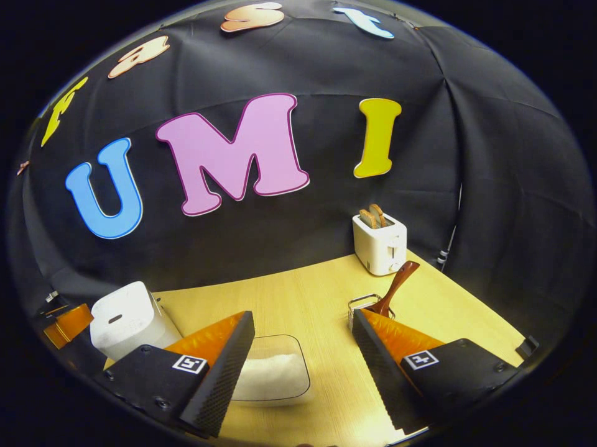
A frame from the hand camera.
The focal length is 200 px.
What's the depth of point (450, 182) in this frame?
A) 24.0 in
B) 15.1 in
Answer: A
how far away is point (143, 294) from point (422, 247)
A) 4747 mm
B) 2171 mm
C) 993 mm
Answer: C
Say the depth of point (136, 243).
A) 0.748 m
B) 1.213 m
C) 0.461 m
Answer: C
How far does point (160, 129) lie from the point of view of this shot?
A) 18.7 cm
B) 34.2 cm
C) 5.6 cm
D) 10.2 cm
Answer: B
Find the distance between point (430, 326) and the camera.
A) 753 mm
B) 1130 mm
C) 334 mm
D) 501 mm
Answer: C
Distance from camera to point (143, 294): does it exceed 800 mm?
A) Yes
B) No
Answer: B
